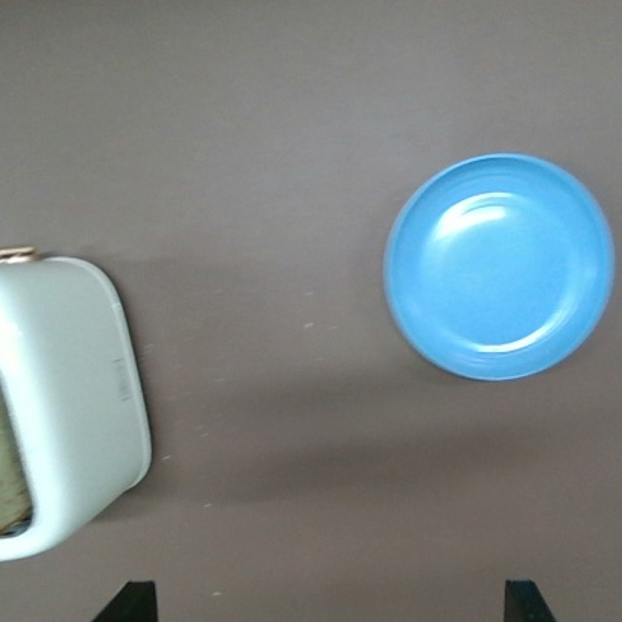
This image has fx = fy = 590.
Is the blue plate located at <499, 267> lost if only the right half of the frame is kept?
no

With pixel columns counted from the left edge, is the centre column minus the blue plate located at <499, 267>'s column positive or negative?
negative

